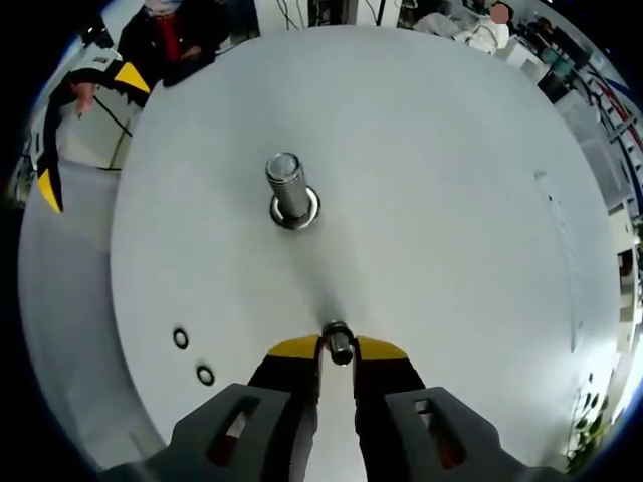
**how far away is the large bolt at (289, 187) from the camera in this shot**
104 mm

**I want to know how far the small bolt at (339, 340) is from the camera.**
120 mm

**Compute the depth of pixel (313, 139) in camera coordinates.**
178 mm

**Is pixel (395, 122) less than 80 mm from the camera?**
no

